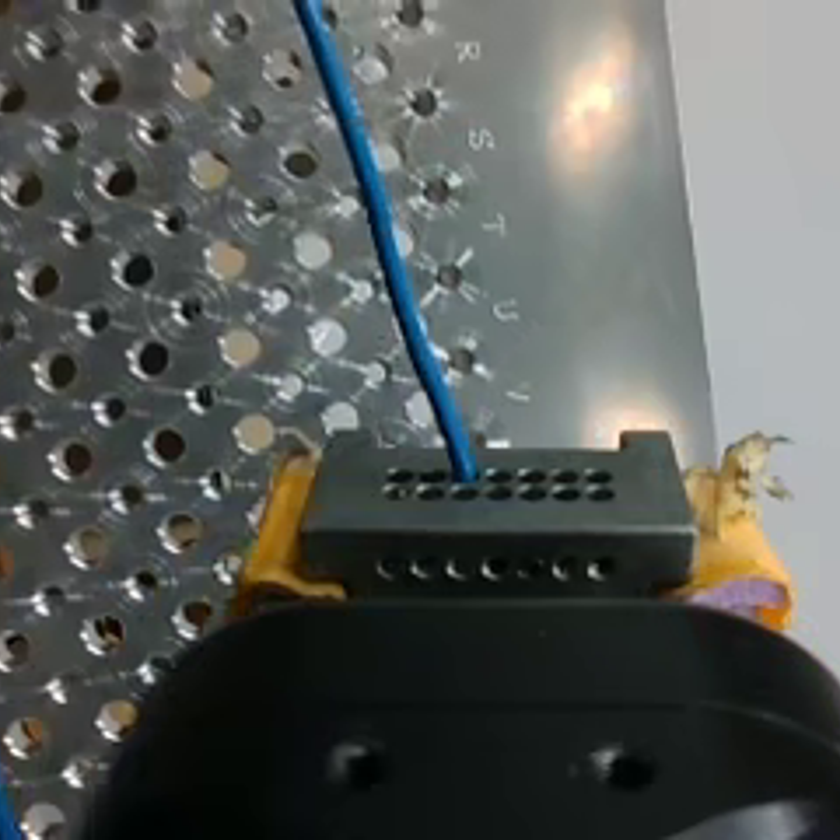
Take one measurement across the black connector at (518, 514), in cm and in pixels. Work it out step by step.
True size: about 4.1 cm
Opposite edges: (306, 514), (691, 514)
Apparent size = 691 - 306 = 385 px
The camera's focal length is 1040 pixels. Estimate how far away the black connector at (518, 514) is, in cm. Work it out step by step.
Distance = focal length * true size / apparent size = 1040 * 4.1 / 385 = 11.1 cm
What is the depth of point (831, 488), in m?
0.28
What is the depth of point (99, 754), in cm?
24.1
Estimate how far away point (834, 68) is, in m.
0.27
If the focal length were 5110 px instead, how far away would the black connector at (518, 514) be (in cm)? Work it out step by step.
Distance = focal length * true size / apparent size = 5110 * 4.1 / 385 = 54.4 cm
